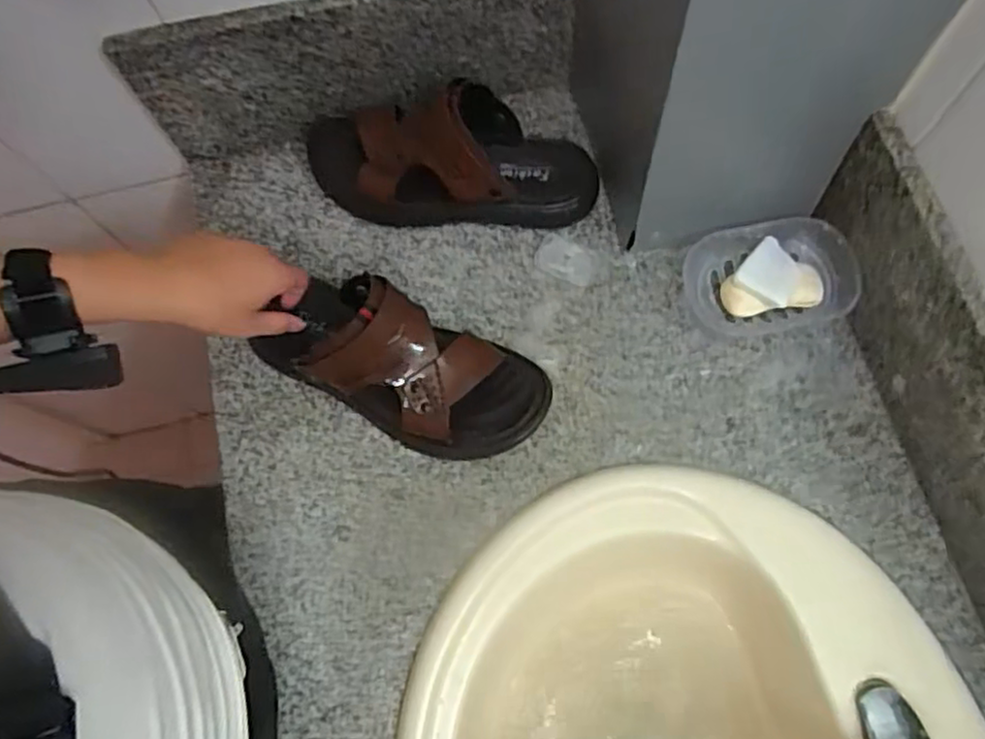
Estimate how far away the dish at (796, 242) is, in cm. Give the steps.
Opposite edges: (682, 297), (858, 263)
Physical size: about 16.6 cm
Apparent size = sqrt((858 - 682)^2 + (297 - 263)^2) = 179 px
Focal length: about 670 px
Depth = focal length * physical size / apparent size = 670 * 16.6 / 179 = 62.1 cm
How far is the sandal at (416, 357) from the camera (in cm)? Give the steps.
Opposite edges: (294, 305), (527, 436)
Physical size: about 22.7 cm
Apparent size = sqrt((527 - 294)^2 + (436 - 305)^2) = 267 px
Depth = focal length * physical size / apparent size = 670 * 22.7 / 267 = 57.0 cm
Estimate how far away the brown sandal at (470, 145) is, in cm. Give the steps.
Opposite edges: (308, 161), (596, 165)
Physical size: about 28.0 cm
Apparent size = sqrt((596 - 308)^2 + (165 - 161)^2) = 288 px
Depth = focal length * physical size / apparent size = 670 * 28.0 / 288 = 65.1 cm
